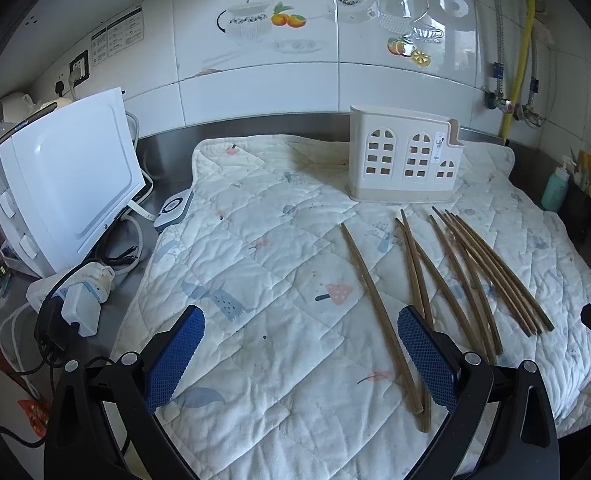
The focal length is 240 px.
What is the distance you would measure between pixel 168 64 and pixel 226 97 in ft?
0.538

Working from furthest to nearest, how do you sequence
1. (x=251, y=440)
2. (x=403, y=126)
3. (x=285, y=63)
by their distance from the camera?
(x=285, y=63)
(x=403, y=126)
(x=251, y=440)

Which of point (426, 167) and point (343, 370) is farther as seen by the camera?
point (426, 167)

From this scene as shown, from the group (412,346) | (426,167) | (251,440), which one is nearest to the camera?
(412,346)

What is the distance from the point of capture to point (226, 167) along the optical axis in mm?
465

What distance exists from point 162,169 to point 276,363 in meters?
0.516

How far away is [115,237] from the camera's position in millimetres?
332

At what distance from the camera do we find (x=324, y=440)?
12.5 cm

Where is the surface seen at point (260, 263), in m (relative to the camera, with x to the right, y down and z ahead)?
(-0.040, 0.026, 0.270)

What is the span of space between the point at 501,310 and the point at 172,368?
0.301 metres

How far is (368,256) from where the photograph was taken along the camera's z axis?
26.9cm

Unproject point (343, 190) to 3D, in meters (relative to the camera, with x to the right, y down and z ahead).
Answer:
(0.081, -0.083, 0.392)

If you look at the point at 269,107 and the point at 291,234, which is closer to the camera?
the point at 291,234

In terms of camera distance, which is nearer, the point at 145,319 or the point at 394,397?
the point at 394,397

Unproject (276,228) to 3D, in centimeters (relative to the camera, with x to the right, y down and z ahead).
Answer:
(-2.5, -1.5, 31.9)

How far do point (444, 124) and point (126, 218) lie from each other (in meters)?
0.532

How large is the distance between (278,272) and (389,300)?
4.73 inches

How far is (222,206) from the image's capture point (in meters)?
0.376

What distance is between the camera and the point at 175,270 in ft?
0.860

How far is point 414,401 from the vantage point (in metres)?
0.139

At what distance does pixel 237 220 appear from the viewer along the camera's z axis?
339mm

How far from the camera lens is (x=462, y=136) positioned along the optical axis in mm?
416

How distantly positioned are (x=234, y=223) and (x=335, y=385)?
25.3 centimetres
